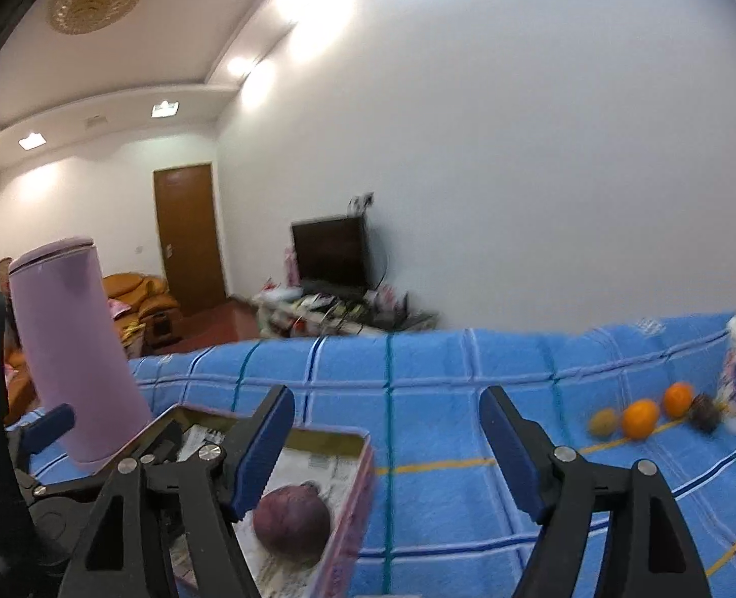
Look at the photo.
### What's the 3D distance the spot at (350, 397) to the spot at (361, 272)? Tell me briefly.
roughly 1.51m

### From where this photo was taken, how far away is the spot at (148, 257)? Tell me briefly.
Around 3.39m.

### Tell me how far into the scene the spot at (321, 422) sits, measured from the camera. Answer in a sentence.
That's 0.26m.

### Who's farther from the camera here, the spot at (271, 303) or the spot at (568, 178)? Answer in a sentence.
The spot at (271, 303) is deeper.

